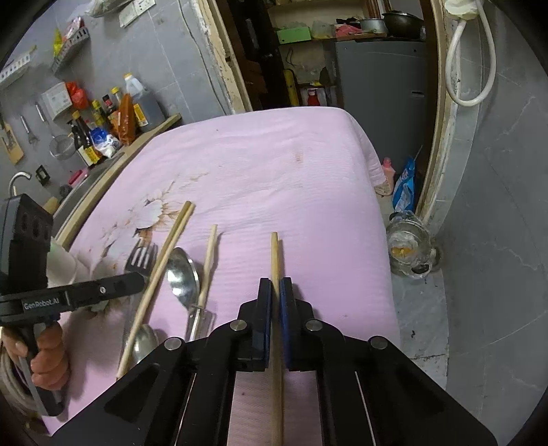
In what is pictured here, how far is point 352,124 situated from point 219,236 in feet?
0.89

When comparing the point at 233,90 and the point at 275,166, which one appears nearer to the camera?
the point at 275,166

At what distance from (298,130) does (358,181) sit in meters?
0.14

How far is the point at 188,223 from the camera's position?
0.20 meters

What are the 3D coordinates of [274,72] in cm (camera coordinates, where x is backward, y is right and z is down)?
(-110.4, 2.0, -103.0)

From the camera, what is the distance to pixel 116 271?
18.3cm

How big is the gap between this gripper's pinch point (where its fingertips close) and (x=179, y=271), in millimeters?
66

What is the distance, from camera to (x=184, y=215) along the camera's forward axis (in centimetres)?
21.1

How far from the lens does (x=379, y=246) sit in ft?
0.44

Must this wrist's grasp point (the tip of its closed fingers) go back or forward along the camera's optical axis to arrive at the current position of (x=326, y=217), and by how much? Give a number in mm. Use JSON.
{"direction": "forward", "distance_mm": 26}

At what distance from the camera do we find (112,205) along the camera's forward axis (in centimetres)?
29.8

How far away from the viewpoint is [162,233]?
206mm

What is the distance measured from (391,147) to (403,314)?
813 millimetres

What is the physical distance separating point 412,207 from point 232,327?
1046 millimetres

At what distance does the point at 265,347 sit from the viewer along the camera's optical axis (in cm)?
7.1

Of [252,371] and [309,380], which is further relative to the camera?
[309,380]

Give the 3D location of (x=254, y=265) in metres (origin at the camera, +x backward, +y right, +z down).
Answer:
(-0.146, -0.012, 0.025)

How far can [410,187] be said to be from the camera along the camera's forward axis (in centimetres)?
81.2

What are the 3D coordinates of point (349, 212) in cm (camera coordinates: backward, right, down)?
(-15.3, 5.9, -1.3)

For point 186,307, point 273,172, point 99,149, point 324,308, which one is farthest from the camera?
point 99,149

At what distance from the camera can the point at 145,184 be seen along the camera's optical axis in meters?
0.29

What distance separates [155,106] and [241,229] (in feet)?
2.31

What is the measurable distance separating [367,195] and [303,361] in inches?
5.81

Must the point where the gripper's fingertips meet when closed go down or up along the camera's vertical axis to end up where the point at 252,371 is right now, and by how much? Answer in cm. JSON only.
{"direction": "down", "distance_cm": 1.7}

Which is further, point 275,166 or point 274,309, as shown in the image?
point 275,166

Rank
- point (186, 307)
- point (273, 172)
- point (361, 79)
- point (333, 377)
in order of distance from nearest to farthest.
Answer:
point (333, 377) < point (186, 307) < point (273, 172) < point (361, 79)

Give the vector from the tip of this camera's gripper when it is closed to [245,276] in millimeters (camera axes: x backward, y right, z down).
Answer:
(-13, -20, -4)
